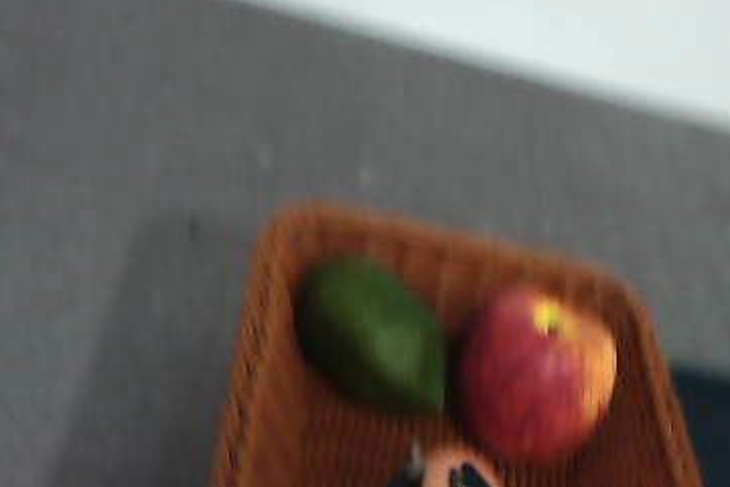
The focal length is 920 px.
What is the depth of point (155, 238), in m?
0.485
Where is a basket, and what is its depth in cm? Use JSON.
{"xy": [288, 479], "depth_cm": 37.9}
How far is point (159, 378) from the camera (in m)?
0.421
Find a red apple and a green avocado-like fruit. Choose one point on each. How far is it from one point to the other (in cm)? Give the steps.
Red apple: at (540, 372), depth ≈ 38.8 cm
Green avocado-like fruit: at (374, 331), depth ≈ 39.9 cm
Gap across the image ≈ 7.3 cm
Depth gap = 39.9 - 38.8 = 1.1 cm
Straight-line distance = sqrt(gap across the image^2 + depth gap^2) = sqrt(7.3^2 + 1.1^2) = 7.4 cm
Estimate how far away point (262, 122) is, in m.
0.589
